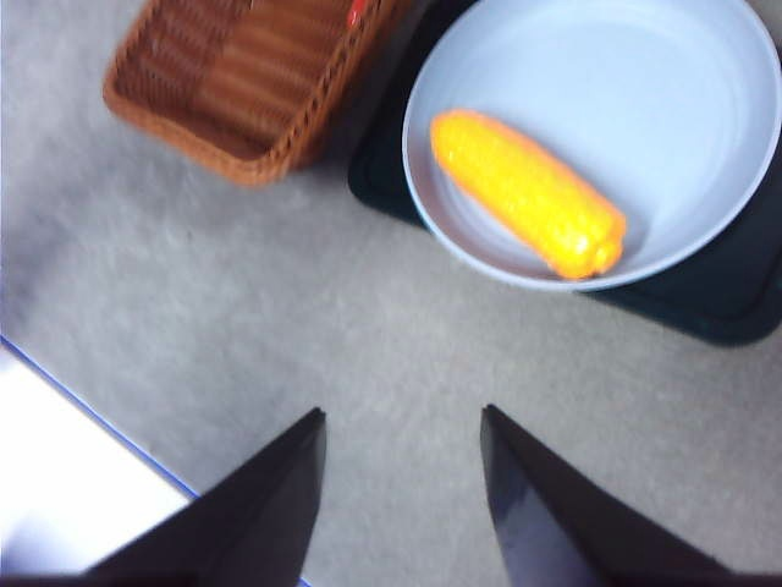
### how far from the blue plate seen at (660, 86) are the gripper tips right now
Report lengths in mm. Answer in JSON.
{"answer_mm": 283}

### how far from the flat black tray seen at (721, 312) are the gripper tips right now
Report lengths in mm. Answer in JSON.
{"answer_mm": 228}

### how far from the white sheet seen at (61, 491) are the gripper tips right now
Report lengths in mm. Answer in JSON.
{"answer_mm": 395}

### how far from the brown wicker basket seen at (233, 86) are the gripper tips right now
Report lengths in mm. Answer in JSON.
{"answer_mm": 386}

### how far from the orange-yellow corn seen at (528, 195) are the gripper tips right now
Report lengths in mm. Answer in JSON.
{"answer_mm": 194}

